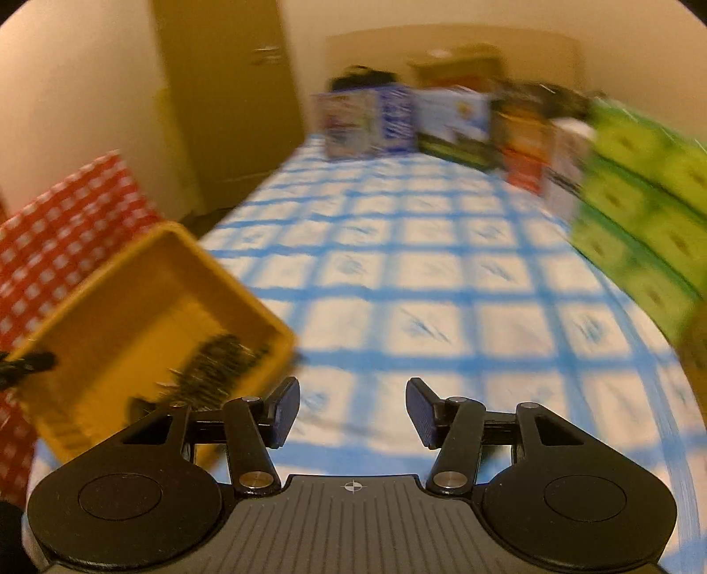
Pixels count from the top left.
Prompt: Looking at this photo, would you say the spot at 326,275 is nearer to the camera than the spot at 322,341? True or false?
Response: False.

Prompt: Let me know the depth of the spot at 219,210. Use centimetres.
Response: 222.8

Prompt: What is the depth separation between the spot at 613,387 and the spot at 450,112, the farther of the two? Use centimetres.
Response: 49.0

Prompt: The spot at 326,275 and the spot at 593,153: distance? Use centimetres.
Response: 45.8

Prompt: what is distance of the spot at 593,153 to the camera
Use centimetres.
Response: 36.0

